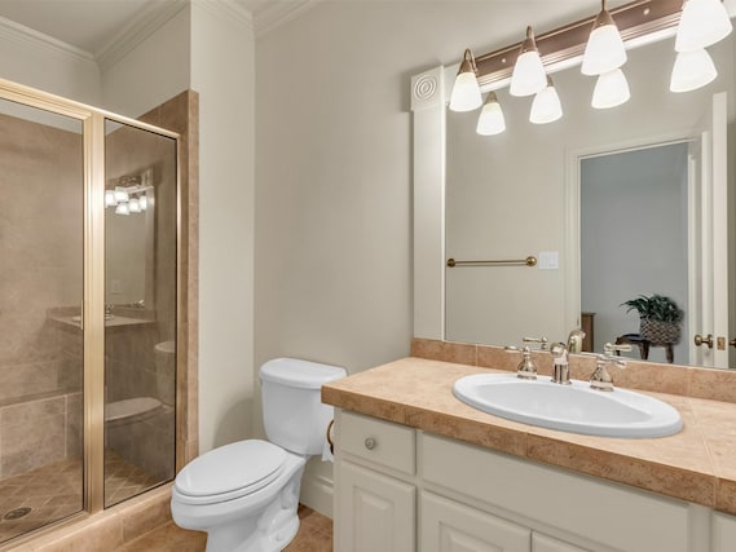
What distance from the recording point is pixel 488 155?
143 centimetres

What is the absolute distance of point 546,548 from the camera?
788 mm

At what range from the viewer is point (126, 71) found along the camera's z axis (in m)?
2.35

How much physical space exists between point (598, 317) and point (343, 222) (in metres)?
1.07

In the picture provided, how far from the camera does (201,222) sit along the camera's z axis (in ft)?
6.41

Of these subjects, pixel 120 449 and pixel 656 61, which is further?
pixel 120 449

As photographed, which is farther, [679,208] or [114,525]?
[114,525]

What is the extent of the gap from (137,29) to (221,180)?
1.07 metres

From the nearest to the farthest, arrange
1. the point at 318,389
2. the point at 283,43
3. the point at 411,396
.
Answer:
the point at 411,396, the point at 318,389, the point at 283,43

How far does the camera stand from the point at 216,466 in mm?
1493

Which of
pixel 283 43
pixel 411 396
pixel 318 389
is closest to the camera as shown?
pixel 411 396

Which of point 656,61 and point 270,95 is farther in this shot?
point 270,95

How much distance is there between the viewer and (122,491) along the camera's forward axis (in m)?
1.76

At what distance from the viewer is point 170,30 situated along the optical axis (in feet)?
6.65

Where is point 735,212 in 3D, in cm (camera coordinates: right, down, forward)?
(94, -16, 105)

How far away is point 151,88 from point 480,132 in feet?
6.14

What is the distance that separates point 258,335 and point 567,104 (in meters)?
1.78

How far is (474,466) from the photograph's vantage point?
0.87 metres

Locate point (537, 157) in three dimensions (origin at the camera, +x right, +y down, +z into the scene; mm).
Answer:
(569, -402, 1342)

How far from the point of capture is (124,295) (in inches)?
71.4

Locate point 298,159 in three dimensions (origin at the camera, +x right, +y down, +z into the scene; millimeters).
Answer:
(-362, -597, 1984)

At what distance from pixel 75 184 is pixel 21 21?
1329 mm

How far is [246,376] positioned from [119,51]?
2170mm
